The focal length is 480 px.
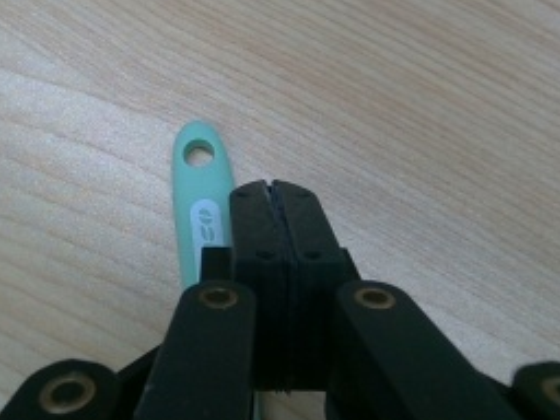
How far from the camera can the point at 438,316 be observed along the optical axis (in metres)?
0.114

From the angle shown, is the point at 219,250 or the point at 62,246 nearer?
the point at 219,250

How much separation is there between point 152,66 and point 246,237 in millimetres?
67

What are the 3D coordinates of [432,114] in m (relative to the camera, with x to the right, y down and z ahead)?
(0.038, -0.025, 0.125)

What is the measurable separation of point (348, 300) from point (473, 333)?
0.185 ft

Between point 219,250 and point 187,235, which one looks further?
point 187,235

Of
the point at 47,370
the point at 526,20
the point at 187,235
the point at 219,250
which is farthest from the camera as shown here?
the point at 526,20

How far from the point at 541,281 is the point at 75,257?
110 millimetres

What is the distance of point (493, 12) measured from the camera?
13.3 centimetres

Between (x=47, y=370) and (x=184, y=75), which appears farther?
(x=184, y=75)

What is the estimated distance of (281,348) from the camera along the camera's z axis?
78 millimetres

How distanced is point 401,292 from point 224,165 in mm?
57

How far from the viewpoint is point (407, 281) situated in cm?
11.6

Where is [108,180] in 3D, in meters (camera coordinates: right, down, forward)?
(-0.043, -0.007, 0.116)

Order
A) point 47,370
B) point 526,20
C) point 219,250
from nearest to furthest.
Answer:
1. point 47,370
2. point 219,250
3. point 526,20

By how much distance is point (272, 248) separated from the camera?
0.078 meters

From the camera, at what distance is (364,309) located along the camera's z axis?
0.228ft

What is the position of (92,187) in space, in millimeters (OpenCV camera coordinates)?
(-47, -6, 115)

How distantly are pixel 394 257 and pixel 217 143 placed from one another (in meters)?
0.051

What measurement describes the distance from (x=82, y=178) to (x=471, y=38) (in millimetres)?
109

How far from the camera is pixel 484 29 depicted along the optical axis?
132 millimetres

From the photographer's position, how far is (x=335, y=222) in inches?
4.63

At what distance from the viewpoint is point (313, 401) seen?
0.328 feet
